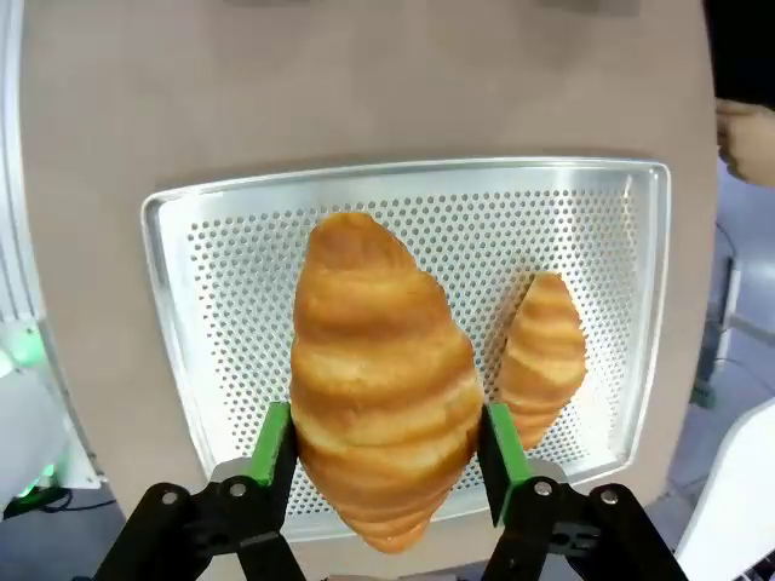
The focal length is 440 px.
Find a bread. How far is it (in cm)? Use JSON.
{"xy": [385, 387], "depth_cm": 11.2}
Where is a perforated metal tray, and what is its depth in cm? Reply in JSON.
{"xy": [482, 223], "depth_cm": 30.4}
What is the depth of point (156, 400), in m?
0.307
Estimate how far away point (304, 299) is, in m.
0.118
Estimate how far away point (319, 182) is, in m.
0.279
